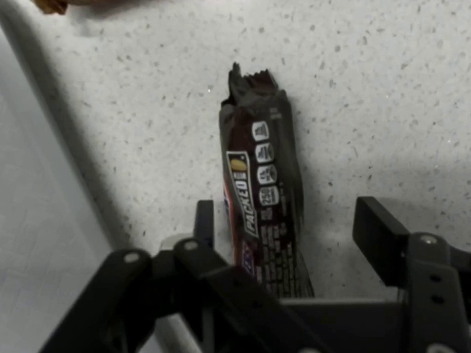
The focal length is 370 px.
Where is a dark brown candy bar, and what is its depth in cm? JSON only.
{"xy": [263, 180], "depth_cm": 14.4}
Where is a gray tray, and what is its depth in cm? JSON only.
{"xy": [2, 243], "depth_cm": 17.8}
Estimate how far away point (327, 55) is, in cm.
16.4
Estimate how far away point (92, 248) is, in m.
0.16
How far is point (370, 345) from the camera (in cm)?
8.1
